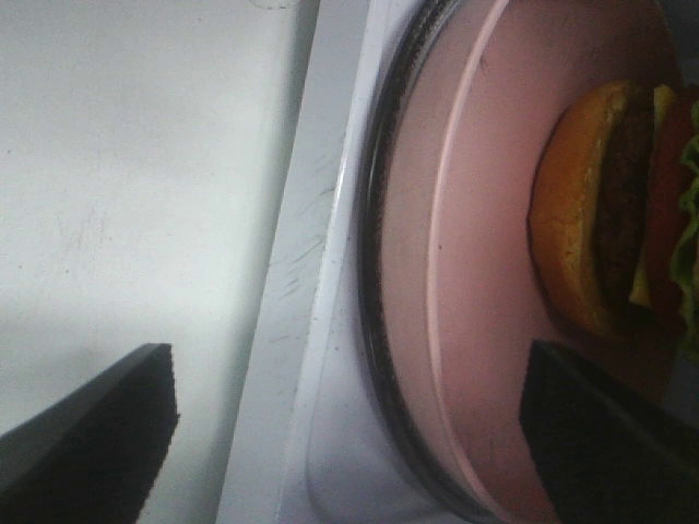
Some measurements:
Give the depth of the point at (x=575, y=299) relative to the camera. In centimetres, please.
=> 20.5 centimetres
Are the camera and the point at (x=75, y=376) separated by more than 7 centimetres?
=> yes
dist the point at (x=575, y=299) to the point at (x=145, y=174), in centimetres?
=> 15.8 centimetres
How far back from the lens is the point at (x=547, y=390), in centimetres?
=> 10.9 centimetres
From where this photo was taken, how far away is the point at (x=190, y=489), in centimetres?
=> 18.9 centimetres
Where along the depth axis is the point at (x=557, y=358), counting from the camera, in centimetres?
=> 10.6 centimetres
